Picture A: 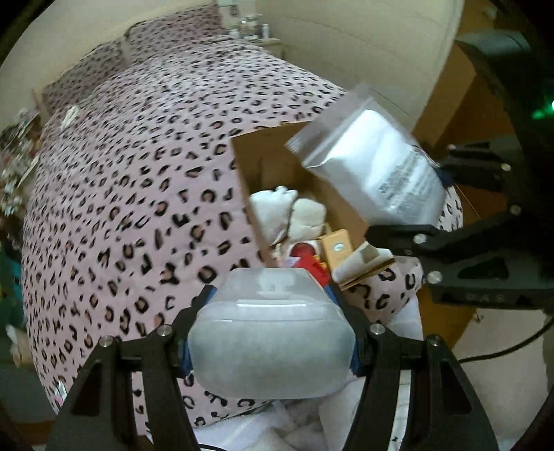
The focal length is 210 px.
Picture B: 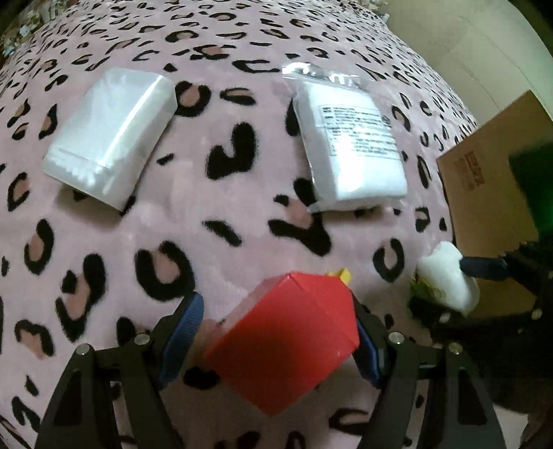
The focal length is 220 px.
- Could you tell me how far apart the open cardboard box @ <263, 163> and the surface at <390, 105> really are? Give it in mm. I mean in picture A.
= 1111
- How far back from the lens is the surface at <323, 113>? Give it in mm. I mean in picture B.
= 129
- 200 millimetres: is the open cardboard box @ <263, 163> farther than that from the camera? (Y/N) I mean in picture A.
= Y.
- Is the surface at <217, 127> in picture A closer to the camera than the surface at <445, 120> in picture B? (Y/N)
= N.
